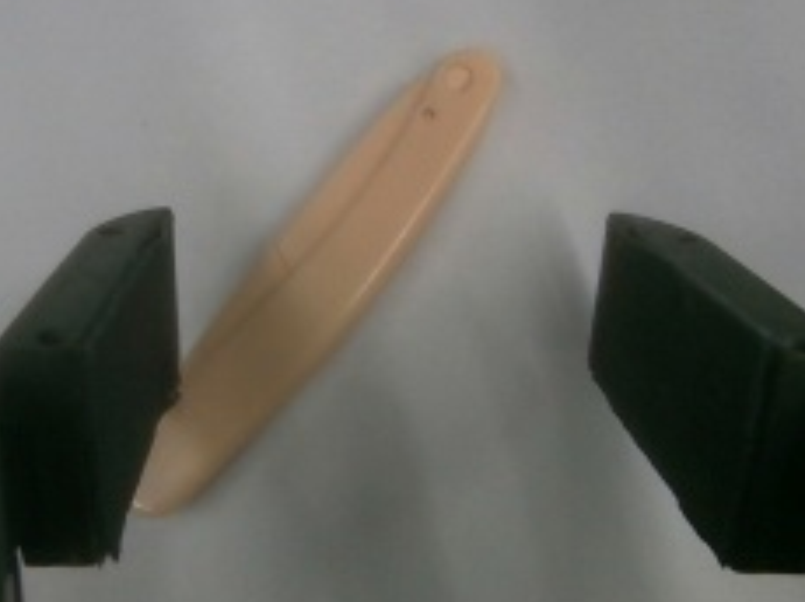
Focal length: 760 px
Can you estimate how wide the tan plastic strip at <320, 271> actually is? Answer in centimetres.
Probably around 1.7cm.
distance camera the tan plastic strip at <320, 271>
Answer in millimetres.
I'd say 110mm.
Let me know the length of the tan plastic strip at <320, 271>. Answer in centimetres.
Estimated 8.4cm.
